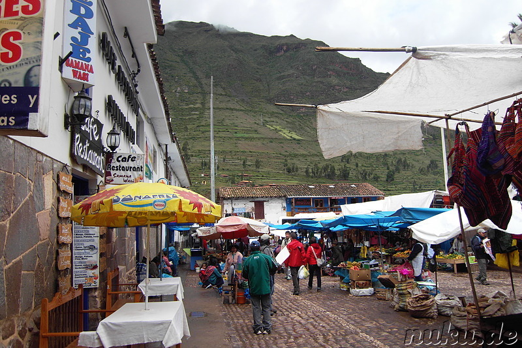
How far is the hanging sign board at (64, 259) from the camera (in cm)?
554.1
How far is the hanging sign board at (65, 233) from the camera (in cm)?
562.5
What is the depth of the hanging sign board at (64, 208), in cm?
558.0
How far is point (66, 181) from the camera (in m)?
5.570
